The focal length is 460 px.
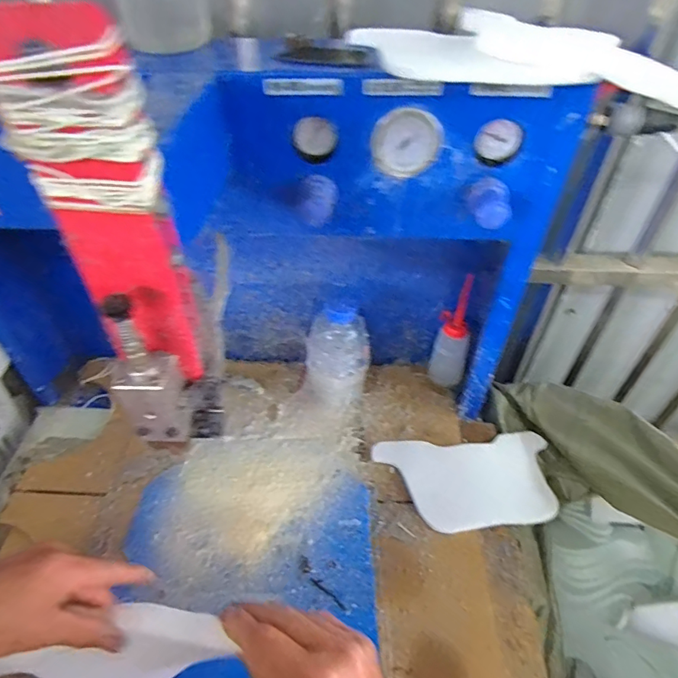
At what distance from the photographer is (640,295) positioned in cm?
68.7

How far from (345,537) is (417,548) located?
8.7 centimetres

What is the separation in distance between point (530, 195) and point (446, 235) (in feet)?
0.27

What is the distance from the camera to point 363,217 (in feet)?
1.57

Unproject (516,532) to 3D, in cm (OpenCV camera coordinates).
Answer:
(22.3, 24.4, 57.3)

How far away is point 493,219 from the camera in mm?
429

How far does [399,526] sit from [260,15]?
64.6 centimetres

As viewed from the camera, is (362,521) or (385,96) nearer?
(385,96)

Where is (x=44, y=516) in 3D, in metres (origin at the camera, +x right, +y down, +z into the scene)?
(-0.378, 0.228, 0.574)

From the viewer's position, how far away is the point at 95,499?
1.914 ft

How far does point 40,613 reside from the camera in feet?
1.02

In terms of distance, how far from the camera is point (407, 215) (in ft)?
1.54

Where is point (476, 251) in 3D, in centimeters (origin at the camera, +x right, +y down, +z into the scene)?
(17.9, -11.2, 61.7)

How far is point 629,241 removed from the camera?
2.096ft

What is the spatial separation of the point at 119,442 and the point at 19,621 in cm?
35.6

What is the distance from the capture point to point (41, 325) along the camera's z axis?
2.182 feet

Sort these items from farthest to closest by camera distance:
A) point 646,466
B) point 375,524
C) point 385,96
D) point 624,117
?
1. point 646,466
2. point 375,524
3. point 624,117
4. point 385,96

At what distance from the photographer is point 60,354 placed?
700 mm

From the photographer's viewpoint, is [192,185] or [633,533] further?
[633,533]

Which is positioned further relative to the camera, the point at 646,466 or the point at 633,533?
the point at 633,533

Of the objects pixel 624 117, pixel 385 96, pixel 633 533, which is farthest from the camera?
pixel 633 533

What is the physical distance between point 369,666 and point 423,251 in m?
0.47

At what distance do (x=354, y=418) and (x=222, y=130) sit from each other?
0.42 m
